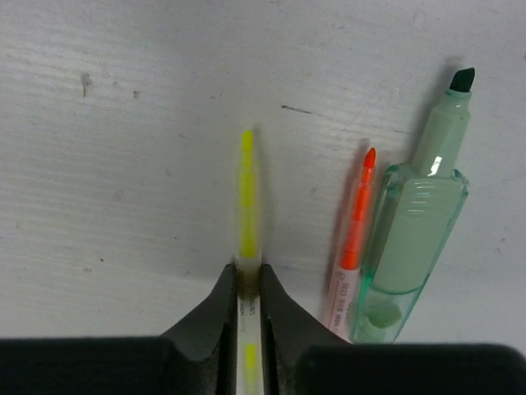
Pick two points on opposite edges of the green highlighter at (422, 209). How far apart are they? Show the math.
Actual span: about 2.7 cm
Opposite edges: (381, 190), (453, 224)
Span in the image = sqrt((453 - 381)^2 + (224 - 190)^2) = 80 px
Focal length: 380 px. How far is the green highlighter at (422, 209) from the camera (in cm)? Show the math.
Distance from the camera = focal length * actual span / span in the image = 380 * 2.7 / 80 = 12.8 cm
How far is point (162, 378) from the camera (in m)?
0.035
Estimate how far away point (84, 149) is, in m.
0.122
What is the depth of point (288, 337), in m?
0.078
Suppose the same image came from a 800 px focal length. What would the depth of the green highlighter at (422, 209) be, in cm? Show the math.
Distance from the camera = focal length * actual span / span in the image = 800 * 2.7 / 80 = 27.0 cm
